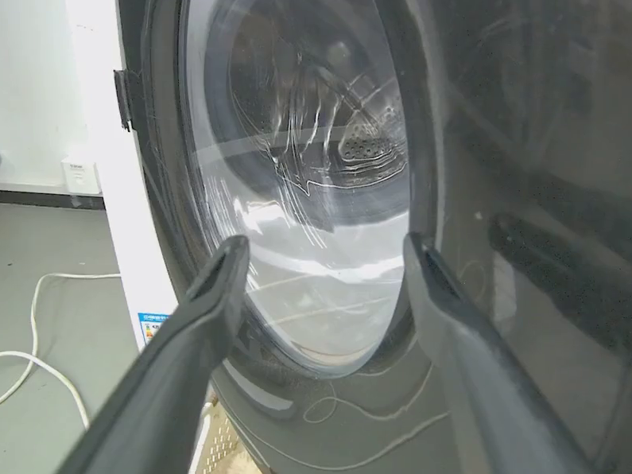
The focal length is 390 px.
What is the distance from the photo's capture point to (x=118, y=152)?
0.47m

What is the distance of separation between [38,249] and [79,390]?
497 millimetres

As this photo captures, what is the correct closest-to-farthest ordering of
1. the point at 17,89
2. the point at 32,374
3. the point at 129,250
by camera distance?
1. the point at 129,250
2. the point at 32,374
3. the point at 17,89

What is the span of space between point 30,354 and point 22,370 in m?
0.04

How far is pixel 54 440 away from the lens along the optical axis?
579mm

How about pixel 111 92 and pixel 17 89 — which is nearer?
pixel 111 92

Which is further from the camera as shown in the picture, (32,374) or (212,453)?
(32,374)

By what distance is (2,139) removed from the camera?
1.05m

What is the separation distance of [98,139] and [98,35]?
0.12 m

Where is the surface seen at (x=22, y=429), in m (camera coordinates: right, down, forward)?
(-0.439, 0.287, 0.591)

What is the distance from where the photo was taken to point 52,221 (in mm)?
1090

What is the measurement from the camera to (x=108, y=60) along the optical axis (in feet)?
1.34

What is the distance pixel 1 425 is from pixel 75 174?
68.9cm

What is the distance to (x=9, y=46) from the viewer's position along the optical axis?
922 mm

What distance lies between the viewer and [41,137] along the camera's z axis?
1045 millimetres

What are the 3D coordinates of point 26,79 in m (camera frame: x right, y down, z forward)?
(-0.722, -0.393, 0.962)

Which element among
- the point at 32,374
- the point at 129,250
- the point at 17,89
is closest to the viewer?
the point at 129,250

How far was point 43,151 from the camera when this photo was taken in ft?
3.50

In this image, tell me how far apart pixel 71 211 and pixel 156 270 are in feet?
2.53

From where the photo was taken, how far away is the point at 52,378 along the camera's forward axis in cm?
66.7

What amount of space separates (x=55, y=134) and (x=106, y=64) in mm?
788

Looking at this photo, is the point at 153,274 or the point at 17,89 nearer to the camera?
the point at 153,274

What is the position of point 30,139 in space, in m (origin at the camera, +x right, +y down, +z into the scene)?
(-0.767, -0.262, 1.048)
